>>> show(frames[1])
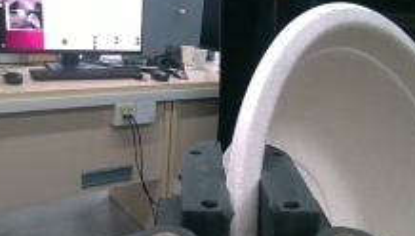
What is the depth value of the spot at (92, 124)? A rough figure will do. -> Approximately 5 feet.
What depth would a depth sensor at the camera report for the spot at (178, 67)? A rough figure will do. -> Approximately 6 feet.
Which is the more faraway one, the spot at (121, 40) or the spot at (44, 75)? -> The spot at (121, 40).
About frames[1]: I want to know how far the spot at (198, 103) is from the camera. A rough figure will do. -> Approximately 6 feet.
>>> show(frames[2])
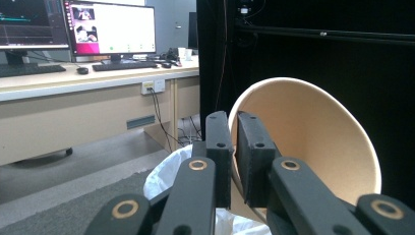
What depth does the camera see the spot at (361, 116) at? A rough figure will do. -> Approximately 3 feet.
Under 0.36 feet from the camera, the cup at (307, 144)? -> No.
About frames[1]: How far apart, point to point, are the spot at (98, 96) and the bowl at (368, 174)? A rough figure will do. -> Approximately 4 feet.
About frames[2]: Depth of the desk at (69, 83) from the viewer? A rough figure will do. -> Approximately 4 feet.
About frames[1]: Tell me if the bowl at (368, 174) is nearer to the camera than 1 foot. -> Yes.
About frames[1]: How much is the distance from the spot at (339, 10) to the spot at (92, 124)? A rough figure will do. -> Approximately 5 feet.
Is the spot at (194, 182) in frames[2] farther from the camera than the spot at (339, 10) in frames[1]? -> No.
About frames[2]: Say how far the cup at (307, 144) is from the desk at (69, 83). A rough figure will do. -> Approximately 4 feet.
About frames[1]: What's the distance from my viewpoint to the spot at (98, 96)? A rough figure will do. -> Approximately 5 feet.
